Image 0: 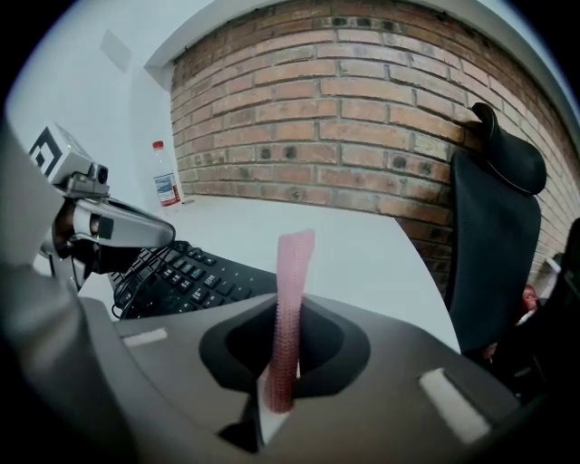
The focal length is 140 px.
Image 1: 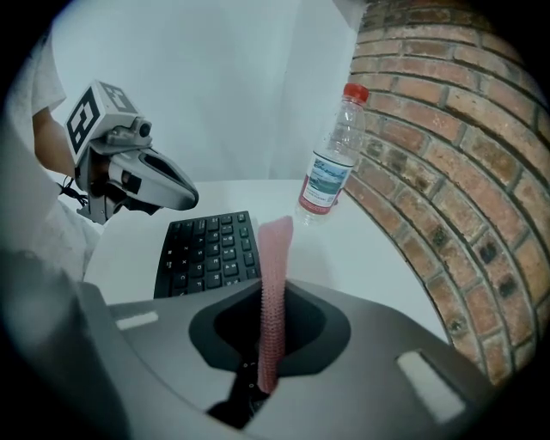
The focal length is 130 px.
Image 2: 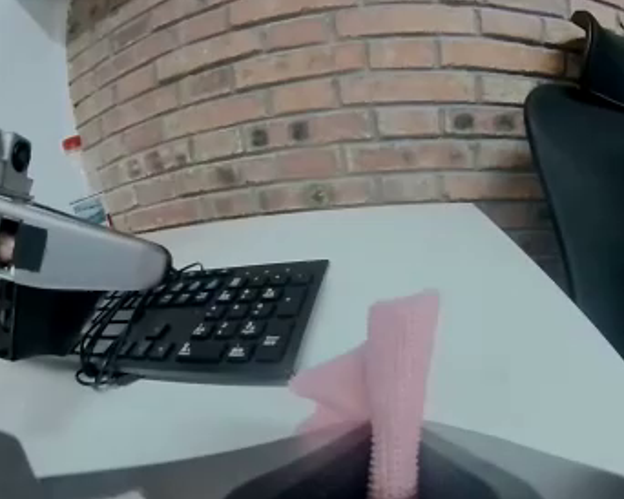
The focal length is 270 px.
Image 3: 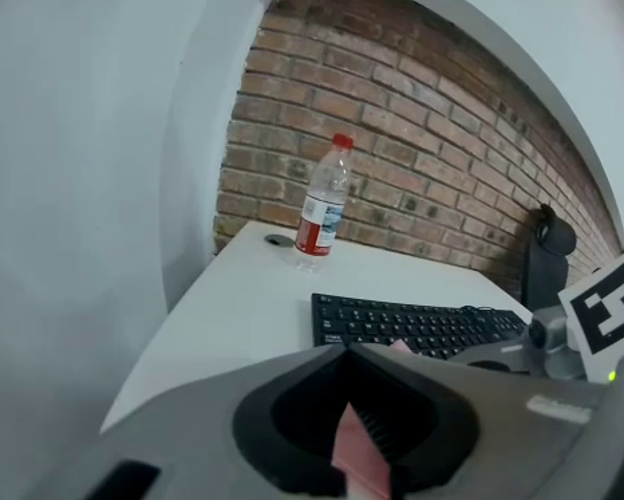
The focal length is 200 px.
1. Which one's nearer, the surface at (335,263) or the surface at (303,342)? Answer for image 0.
the surface at (303,342)
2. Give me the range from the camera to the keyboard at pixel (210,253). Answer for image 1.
about 5.6 inches
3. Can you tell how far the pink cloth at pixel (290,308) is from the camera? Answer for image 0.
about 3.1 inches
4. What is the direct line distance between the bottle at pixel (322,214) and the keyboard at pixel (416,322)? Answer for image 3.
about 8.0 inches
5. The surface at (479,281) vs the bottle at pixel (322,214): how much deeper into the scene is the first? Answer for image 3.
about 8.6 inches
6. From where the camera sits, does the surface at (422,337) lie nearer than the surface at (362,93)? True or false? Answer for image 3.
true
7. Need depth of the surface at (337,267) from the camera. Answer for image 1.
about 7.2 inches
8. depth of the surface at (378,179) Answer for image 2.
about 19.5 inches
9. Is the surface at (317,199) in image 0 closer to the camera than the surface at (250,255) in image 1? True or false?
false
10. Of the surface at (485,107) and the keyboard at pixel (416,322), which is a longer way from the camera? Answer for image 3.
the surface at (485,107)
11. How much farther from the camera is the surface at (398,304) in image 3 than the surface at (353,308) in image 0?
7.4 inches
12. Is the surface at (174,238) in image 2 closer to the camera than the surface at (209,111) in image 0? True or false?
false
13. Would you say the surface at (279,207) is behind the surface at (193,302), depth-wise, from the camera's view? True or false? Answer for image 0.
true
